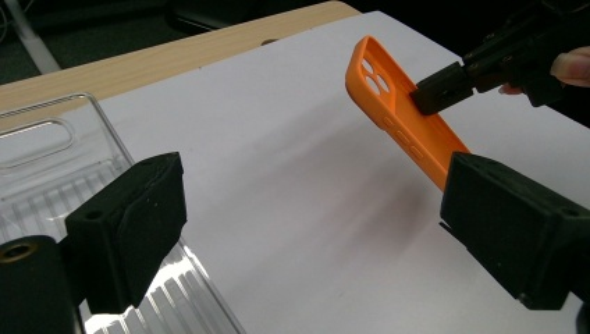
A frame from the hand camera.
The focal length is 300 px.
In terms of distance to the camera, which is greater: the point at (x=188, y=42) or the point at (x=70, y=116)?
1) the point at (x=188, y=42) 2) the point at (x=70, y=116)
1
In terms of distance to the camera, which is greater: the point at (x=323, y=294) or the point at (x=227, y=201)?
1) the point at (x=323, y=294) 2) the point at (x=227, y=201)
2
In terms of distance to the camera, which is greater: the point at (x=383, y=49) or the point at (x=337, y=73)?
1) the point at (x=337, y=73) 2) the point at (x=383, y=49)
1
Give me the depth of the point at (x=240, y=283).
1) 2.0in 2) 18.7in 3) 8.9in 4) 4.2in
3
Determine the distance from the point at (x=227, y=201) to the point at (x=323, y=294).
1) 7.3in 2) 12.0in 3) 4.4in
3
Compute the norm of the vector from the point at (x=188, y=42) to the point at (x=383, y=49).
1) 12.7in 2) 7.0in
1
